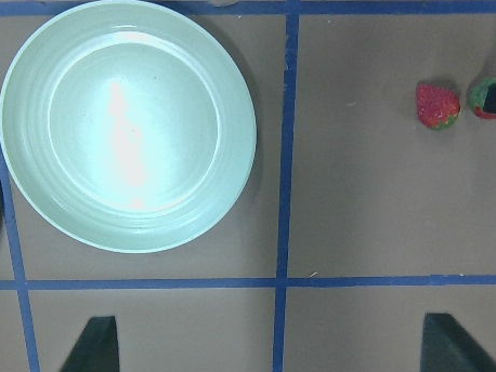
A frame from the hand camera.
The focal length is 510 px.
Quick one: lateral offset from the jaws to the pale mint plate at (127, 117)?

It's 4.0 inches to the left.

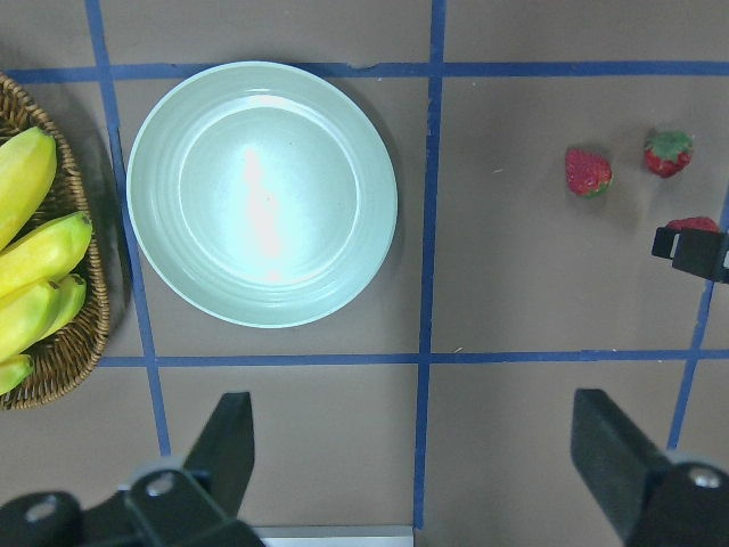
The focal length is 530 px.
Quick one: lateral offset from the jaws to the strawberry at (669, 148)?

It's 7.7 inches to the right.

